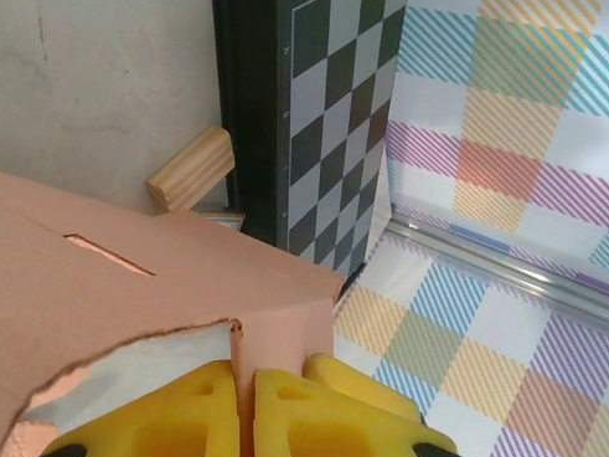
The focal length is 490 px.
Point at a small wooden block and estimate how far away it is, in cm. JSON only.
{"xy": [196, 169], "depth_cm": 28.8}
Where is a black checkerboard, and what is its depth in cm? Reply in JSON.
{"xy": [309, 14], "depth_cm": 27.2}
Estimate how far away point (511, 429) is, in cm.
64.1
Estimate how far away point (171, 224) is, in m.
0.252
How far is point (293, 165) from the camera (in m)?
0.327
